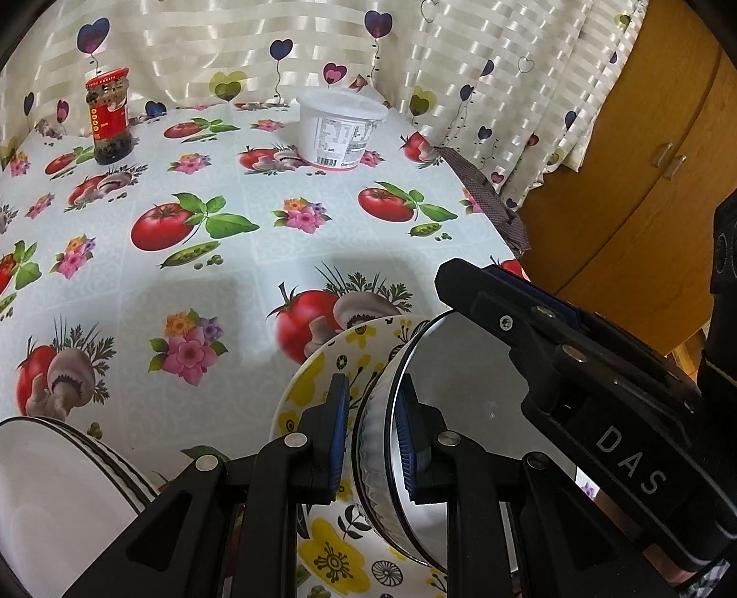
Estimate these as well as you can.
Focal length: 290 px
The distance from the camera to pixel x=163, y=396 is 5.7 inches.
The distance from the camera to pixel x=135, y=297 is 6.9 inches.
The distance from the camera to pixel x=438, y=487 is 2.5 inches.
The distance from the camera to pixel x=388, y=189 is 14.1 inches.
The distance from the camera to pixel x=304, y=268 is 9.5 inches.
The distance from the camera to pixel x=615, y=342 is 3.6 inches.
